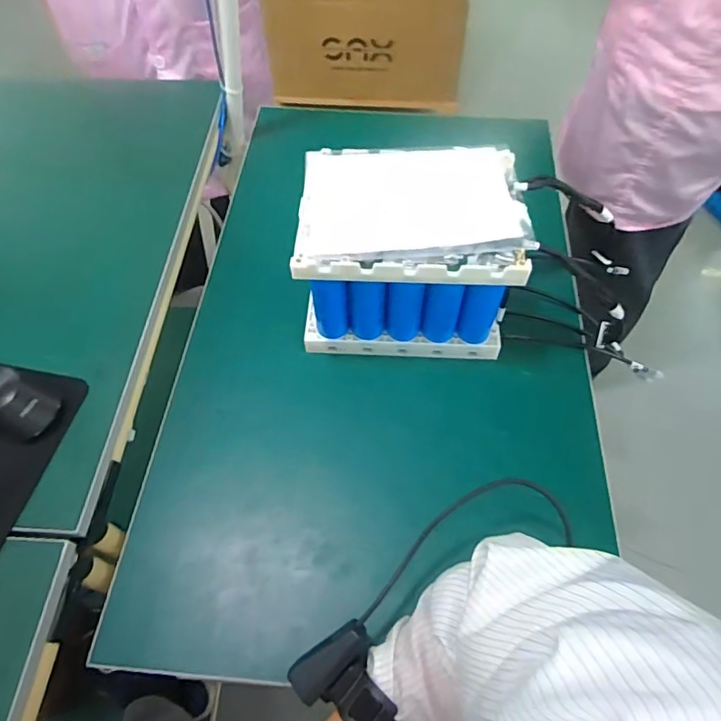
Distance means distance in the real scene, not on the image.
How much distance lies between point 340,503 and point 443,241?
296mm

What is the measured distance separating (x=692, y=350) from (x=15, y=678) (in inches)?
72.52

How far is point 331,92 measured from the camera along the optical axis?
179.8 centimetres

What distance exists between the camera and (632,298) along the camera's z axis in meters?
1.02

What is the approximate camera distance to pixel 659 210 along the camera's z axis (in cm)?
83.9

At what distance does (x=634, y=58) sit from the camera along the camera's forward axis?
717 mm

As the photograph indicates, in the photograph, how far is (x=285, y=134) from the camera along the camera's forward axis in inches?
33.46

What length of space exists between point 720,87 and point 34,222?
0.94 meters

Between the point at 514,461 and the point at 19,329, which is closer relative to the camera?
the point at 514,461

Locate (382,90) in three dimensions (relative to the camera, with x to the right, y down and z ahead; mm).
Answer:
(76, -914, 1770)

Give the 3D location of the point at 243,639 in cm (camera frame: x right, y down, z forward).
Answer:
(-11.0, 26.3, 49.1)

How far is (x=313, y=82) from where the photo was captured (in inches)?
70.01

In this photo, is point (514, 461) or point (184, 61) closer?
point (514, 461)

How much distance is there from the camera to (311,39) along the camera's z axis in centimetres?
168.1

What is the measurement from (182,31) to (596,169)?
2.383 feet

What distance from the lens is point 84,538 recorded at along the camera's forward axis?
0.47 meters

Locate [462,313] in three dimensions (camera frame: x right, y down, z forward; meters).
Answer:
(0.115, -0.053, 0.590)

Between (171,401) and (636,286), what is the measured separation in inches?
34.08

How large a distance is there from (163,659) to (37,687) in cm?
9.8

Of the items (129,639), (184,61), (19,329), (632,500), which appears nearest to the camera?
(129,639)

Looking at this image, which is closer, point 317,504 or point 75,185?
point 317,504

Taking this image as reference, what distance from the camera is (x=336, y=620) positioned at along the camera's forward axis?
491 mm

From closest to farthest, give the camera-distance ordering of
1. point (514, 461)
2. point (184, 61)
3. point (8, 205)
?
point (514, 461)
point (8, 205)
point (184, 61)
